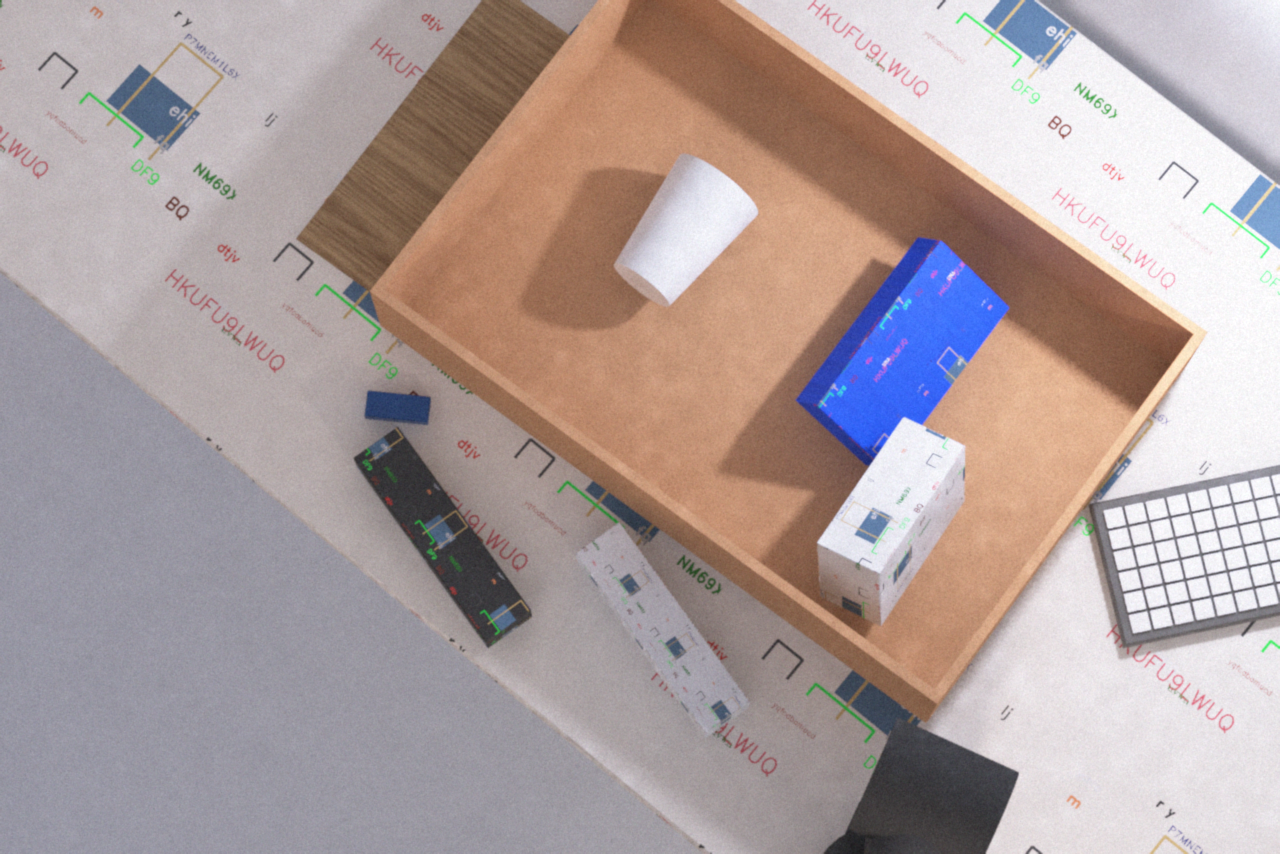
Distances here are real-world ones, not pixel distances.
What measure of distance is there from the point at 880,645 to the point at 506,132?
554mm

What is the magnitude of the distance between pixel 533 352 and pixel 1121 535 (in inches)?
21.43

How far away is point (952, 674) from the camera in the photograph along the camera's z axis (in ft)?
9.54

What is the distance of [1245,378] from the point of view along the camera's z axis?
121.47 inches

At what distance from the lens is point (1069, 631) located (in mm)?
3036

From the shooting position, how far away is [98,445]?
402.9 centimetres

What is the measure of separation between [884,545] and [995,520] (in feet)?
0.56

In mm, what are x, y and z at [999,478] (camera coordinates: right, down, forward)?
(318, 46, 3063)

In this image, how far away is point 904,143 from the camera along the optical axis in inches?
119.74

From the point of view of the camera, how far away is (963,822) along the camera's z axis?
2.66 metres

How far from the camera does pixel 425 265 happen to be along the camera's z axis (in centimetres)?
306.1

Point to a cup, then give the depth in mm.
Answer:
(684,229), 3032 mm

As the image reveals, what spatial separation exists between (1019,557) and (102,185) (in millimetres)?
888

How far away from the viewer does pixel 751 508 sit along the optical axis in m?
3.06

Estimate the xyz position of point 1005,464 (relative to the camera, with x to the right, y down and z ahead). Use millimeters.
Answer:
(324, 33, 3066)
